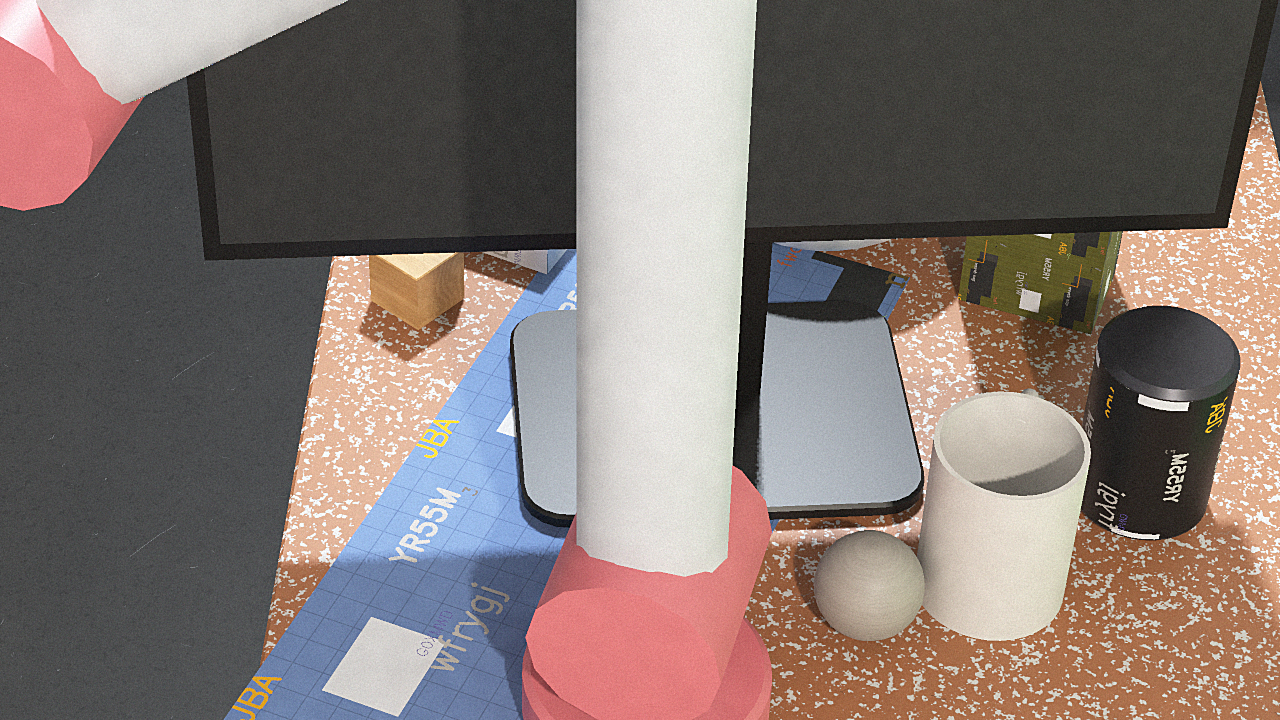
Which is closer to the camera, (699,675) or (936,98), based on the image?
(699,675)

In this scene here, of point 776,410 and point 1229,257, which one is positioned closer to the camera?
point 776,410

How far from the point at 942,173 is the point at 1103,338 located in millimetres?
120

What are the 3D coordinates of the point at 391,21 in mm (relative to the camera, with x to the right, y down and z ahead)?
(-121, -165, 1336)

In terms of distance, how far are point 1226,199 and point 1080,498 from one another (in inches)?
7.72

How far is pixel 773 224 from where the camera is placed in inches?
56.82

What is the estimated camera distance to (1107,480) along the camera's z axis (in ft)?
4.775

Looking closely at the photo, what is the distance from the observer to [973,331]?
159.9 centimetres

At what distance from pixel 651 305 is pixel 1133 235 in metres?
0.600

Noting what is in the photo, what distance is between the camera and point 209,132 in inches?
54.02

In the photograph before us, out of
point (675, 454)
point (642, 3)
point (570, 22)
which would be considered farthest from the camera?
point (570, 22)

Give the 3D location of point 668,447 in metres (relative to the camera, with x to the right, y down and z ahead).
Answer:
(0.013, 0.038, 1.206)

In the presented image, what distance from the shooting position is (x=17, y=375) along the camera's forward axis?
2854 mm

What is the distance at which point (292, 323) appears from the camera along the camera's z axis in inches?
115.25

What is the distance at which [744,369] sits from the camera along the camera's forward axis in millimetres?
1525

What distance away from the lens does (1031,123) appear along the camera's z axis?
1413 millimetres

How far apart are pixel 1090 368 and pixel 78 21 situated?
680 mm
